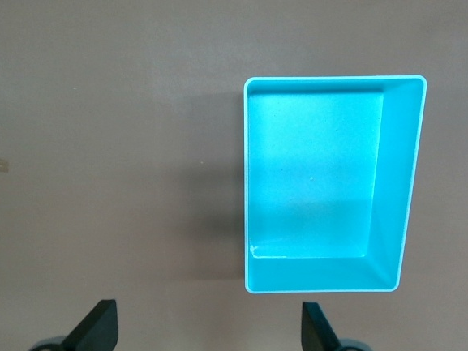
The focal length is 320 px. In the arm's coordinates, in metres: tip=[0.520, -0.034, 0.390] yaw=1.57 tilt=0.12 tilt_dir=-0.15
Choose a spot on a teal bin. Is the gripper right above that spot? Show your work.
Teal bin: pixel (331, 142)
Where the gripper would land: (228, 177)
Error right in the picture ≈ 0.175 m
Error up in the picture ≈ 0.059 m
Picture right, in the arm's axes = (cos(yaw), sin(yaw)) = (cos(1.57), sin(1.57)) = (0.001, 1.000)
Picture up, in the arm's axes = (-sin(yaw), cos(yaw)) = (-1.000, 0.001)
Move = error right × picture right + error up × picture up = 0.175 × (0.001, 1.000) + 0.059 × (-1.000, 0.001) = (-0.059, 0.175) m
Target = tip + move = (0.520, -0.034) + (-0.059, 0.175) = (0.461, 0.141) m
Distance to move = √((-0.059)² + 0.175²) = 0.185 m
Lined up (within 0.02 m)? 0.185 ≥ 0.02, so no
